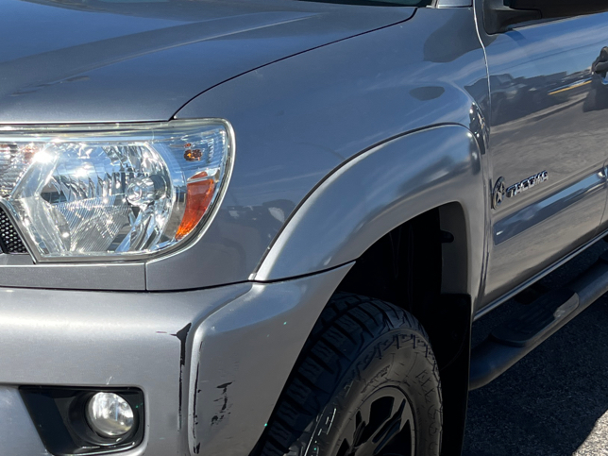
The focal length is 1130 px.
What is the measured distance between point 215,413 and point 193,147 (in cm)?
45

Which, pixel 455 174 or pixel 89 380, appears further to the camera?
pixel 455 174

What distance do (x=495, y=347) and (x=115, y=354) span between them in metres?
1.51

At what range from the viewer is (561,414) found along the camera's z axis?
3986 millimetres

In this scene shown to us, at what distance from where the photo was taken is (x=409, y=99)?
7.87 ft

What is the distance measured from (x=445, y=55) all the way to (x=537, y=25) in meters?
0.61

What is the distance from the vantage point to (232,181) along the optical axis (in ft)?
6.30

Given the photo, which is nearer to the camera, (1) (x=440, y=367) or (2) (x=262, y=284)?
(2) (x=262, y=284)

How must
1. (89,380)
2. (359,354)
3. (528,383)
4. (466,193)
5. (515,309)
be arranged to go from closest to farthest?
(89,380)
(359,354)
(466,193)
(515,309)
(528,383)

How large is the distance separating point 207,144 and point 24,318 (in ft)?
1.40

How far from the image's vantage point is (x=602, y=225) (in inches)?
154

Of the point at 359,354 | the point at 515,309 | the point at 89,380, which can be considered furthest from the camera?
the point at 515,309

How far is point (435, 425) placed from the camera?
2.56m

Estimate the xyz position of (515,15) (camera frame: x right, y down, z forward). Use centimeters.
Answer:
(52, -53, 295)

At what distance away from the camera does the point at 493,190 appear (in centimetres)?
278

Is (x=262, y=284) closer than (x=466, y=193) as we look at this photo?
Yes

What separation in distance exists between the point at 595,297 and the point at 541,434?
0.48 m

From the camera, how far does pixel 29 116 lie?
1873 mm

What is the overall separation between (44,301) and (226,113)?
0.45 meters

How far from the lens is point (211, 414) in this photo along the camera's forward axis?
1.86 metres

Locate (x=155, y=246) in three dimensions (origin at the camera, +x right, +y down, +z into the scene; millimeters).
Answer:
(-247, 31, 1864)

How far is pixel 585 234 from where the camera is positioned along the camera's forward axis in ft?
12.2

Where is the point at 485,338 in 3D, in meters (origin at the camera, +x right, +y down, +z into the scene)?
(0.48, 0.30, 3.15)
